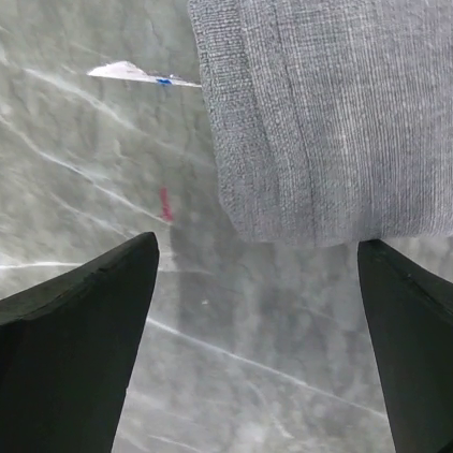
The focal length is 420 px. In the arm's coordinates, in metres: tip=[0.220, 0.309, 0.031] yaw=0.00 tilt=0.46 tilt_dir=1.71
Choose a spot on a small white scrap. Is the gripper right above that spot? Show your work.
Small white scrap: pixel (128, 72)
Where the gripper would land: (255, 245)
Error right in the picture ~ -0.043 m
Error up in the picture ~ 0.058 m
Picture right, in the arm's axes = (cos(yaw), sin(yaw)) = (cos(0.00), sin(0.00)) = (1.000, 0.000)
Picture up, in the arm's axes = (-sin(yaw), cos(yaw)) = (0.000, 1.000)
Move = error right * picture right + error up * picture up = -0.043 * (1.000, 0.000) + 0.058 * (0.000, 1.000) = (-0.043, 0.058) m
Target = tip + move = (0.220, 0.309) + (-0.043, 0.058) = (0.177, 0.367) m
Length of the move = sqrt((-0.043)**2 + 0.058**2) = 0.072 m
Lined up (within 0.02 m)? 0.072 >= 0.02, so no
